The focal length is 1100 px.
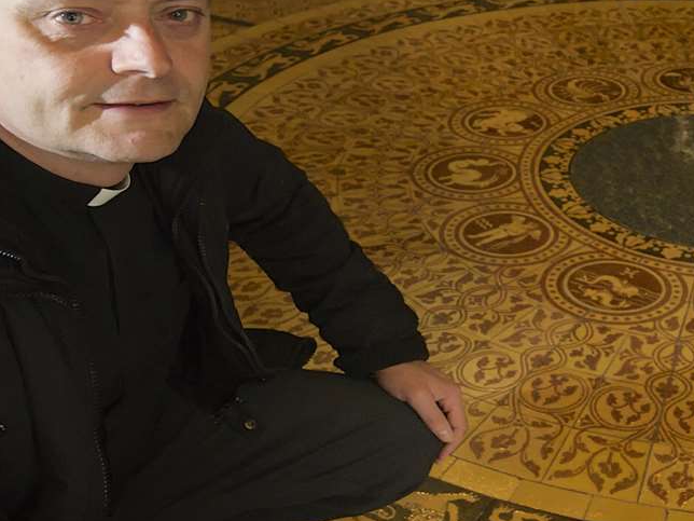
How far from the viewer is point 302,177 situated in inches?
63.7

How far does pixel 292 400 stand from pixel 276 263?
0.21 m

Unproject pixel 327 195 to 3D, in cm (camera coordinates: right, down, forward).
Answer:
(-4, -17, 292)

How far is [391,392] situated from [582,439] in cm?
62

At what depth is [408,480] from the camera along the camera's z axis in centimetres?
164

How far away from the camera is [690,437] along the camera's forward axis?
2.07 meters

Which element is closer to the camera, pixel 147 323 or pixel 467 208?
pixel 147 323

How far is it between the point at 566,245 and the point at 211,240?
57.3 inches

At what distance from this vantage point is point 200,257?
1376 millimetres

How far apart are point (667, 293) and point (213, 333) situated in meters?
1.35

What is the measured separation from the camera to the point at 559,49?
3.67 meters

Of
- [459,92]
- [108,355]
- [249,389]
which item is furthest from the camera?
[459,92]

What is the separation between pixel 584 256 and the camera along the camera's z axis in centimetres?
261

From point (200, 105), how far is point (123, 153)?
0.20 m

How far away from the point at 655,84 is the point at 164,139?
2595mm

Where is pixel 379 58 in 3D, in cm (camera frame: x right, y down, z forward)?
(12, -66, 363)

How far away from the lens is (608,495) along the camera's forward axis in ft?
6.39

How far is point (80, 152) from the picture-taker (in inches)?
44.3

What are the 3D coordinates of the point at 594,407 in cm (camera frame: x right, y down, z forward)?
(50, 30, 216)

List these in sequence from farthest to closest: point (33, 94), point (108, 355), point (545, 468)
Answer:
point (545, 468) > point (108, 355) > point (33, 94)

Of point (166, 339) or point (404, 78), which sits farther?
point (404, 78)

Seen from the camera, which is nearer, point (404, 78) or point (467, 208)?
point (467, 208)

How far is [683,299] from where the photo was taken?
244 centimetres
